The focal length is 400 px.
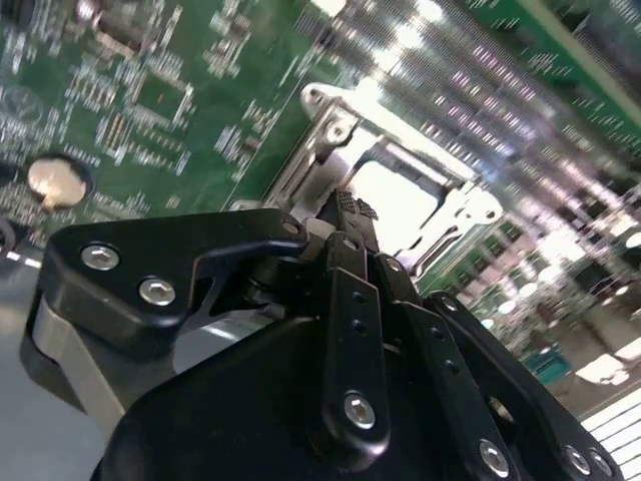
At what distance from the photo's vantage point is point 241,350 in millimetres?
73

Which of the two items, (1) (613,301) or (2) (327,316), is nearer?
(2) (327,316)

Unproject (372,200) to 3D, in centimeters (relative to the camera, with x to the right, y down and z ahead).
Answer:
(2.2, -1.5, 16.1)

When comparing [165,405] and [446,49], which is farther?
[446,49]

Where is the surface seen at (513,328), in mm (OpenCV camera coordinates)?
(110, 51, 223)

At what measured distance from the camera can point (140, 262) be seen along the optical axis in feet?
0.244

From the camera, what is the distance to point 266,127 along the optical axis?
0.488 ft

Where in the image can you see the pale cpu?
[396,195]

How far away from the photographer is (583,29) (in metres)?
0.134

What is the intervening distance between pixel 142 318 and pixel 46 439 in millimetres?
260

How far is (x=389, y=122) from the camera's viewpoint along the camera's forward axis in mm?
148

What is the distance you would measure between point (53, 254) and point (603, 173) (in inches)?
7.71

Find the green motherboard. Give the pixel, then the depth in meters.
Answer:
[150, 100], 0.140 meters

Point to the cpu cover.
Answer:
(331, 150)

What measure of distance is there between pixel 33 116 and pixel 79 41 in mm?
34

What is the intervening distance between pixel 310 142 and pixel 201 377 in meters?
0.103

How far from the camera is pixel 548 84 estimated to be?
138 millimetres

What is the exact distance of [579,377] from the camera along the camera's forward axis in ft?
0.734

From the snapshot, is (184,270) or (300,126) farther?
(300,126)

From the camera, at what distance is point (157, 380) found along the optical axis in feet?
0.218
